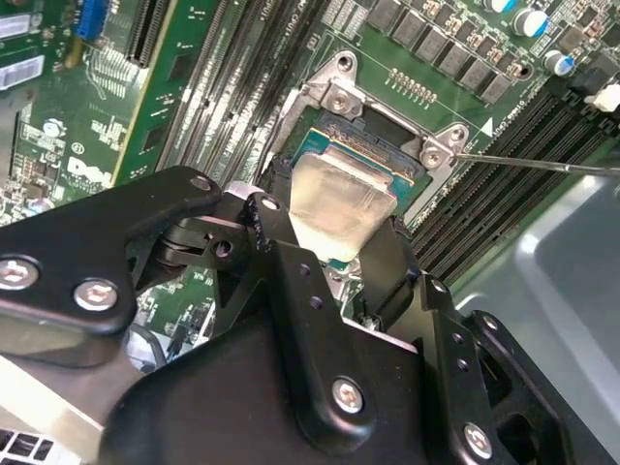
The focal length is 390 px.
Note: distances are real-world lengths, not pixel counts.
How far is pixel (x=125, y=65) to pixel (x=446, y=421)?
158 millimeters
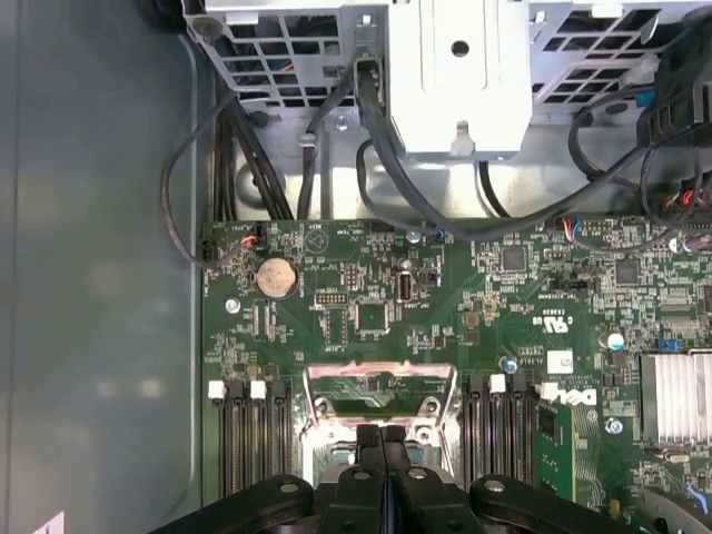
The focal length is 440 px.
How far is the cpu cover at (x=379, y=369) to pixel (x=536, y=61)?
162 millimeters
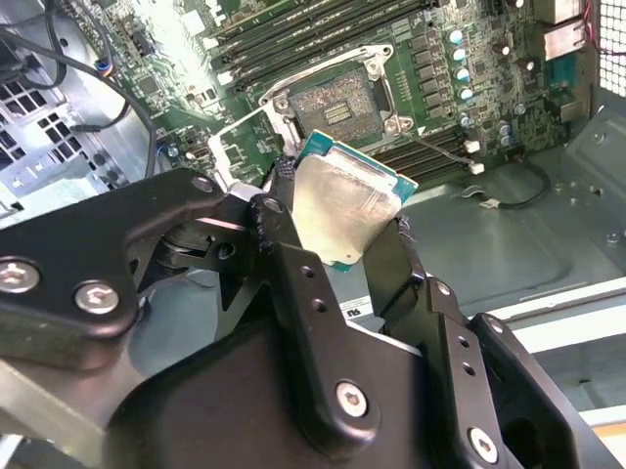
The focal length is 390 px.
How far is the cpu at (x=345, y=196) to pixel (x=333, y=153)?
17 millimeters
